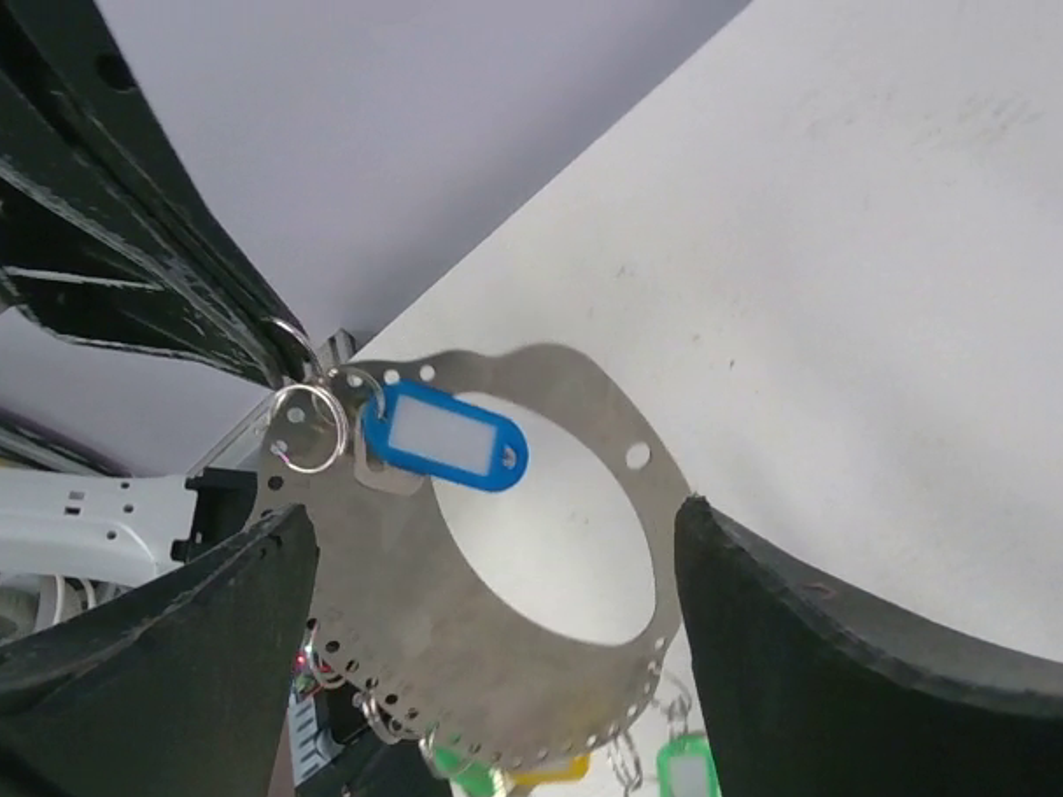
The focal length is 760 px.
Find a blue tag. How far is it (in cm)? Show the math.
Pixel: (445, 438)
Endpoints: (363, 410), (526, 464)
Span in the image = sqrt((526 - 363)**2 + (464 - 410)**2) = 172 px
Real span ~ 4.9 cm
Distance = focal length * real span / span in the image = 760 * 4.9 / 172 = 21.7 cm
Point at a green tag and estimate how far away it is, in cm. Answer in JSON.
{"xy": [685, 771], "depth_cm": 36.6}
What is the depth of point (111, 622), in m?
0.09
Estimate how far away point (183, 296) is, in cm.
19.6
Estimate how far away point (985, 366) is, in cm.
36.7
